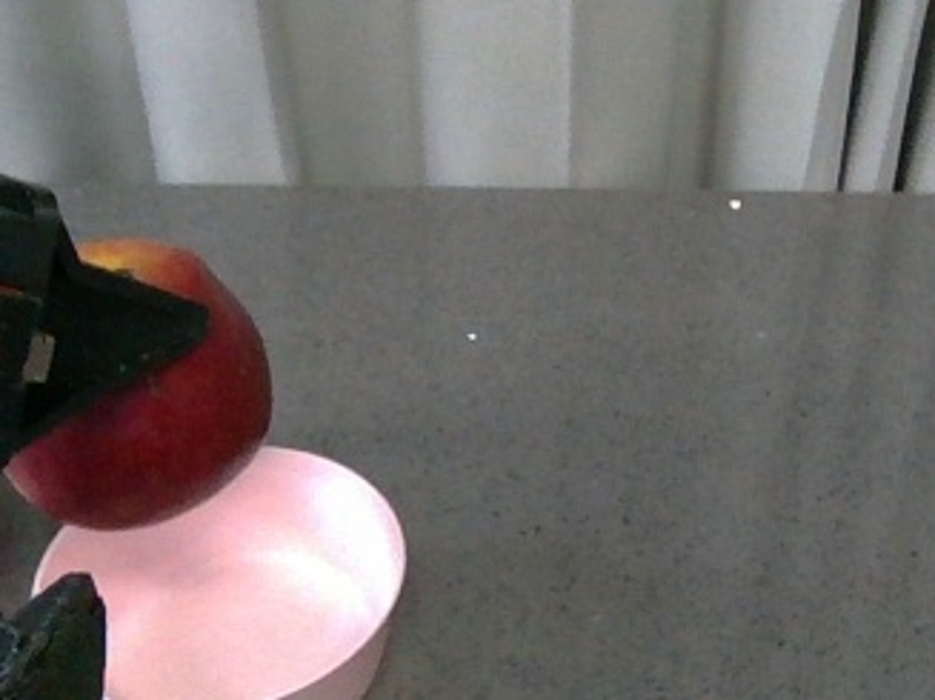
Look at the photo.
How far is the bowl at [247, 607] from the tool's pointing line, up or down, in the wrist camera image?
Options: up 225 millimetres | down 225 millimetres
down 225 millimetres

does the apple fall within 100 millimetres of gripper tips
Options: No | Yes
No

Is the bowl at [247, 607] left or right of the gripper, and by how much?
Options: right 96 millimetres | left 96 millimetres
left 96 millimetres

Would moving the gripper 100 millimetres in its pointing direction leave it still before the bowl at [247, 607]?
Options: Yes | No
Yes

